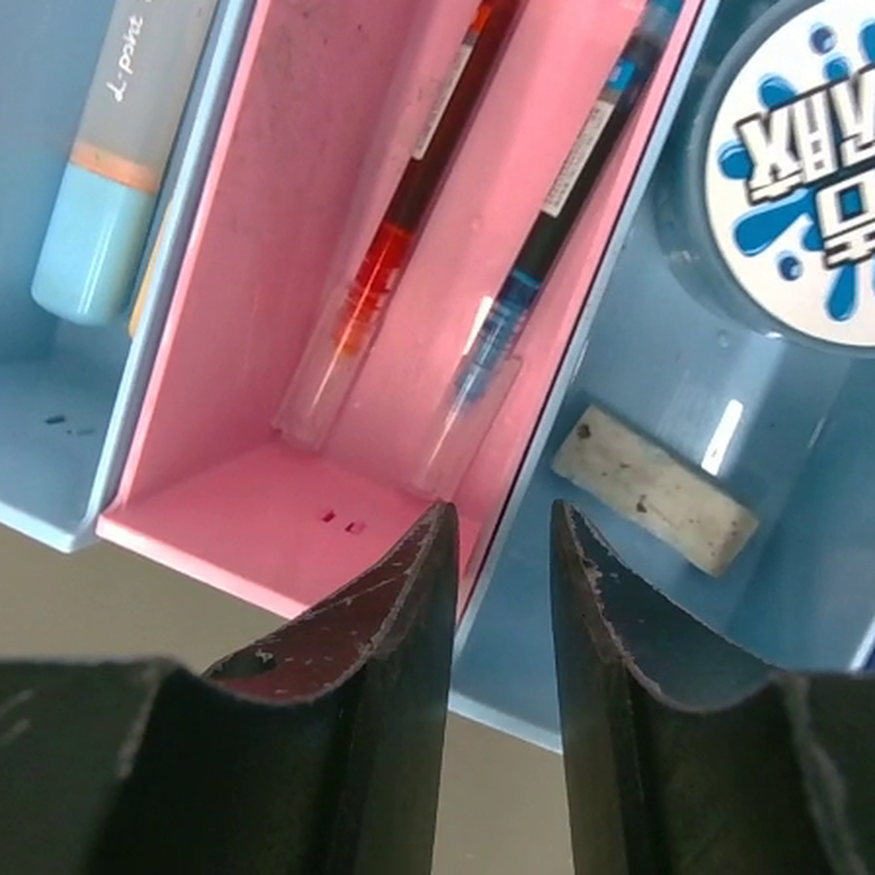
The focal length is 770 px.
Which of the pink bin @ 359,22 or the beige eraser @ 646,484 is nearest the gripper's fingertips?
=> the beige eraser
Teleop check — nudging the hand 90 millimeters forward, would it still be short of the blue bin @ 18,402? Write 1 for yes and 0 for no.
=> 0
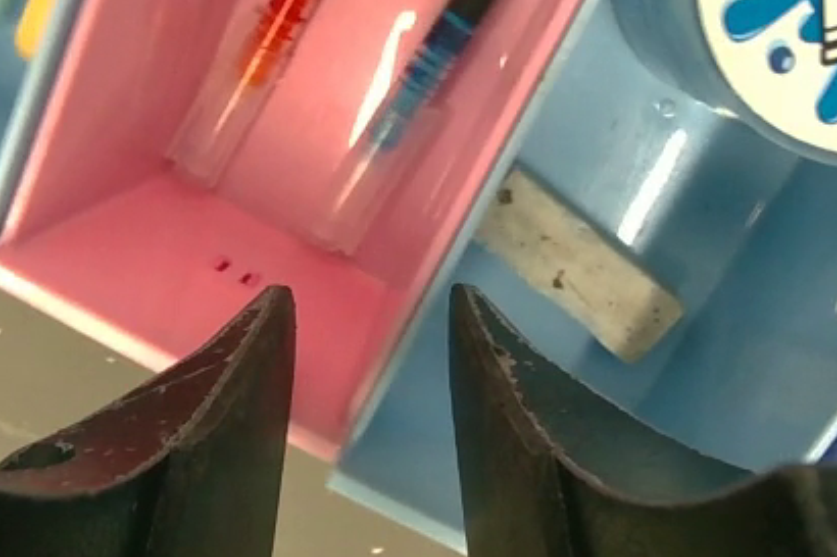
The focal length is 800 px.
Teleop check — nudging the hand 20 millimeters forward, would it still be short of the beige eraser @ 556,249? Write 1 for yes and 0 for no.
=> 1
